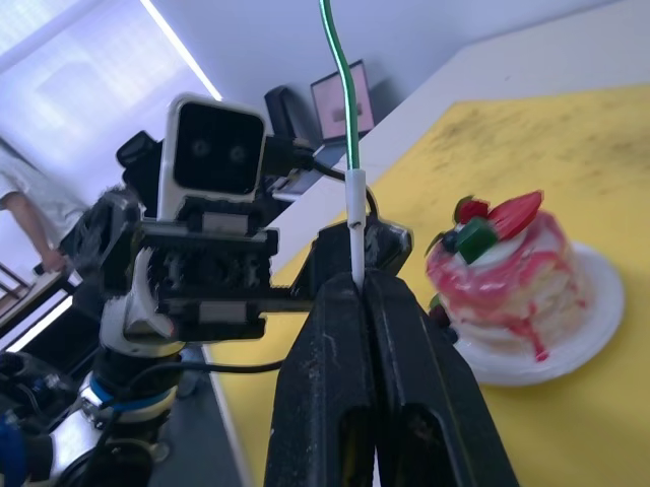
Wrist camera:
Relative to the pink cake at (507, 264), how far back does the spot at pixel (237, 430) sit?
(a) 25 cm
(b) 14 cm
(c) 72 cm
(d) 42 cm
(b)
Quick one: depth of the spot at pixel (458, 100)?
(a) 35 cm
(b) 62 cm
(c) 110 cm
(b)
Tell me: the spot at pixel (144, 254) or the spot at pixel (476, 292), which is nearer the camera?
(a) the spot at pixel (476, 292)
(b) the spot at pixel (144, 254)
(b)
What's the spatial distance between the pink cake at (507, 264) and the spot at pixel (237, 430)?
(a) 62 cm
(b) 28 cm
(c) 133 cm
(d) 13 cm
(b)
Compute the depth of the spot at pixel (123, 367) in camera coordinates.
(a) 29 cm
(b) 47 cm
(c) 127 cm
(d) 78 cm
(a)
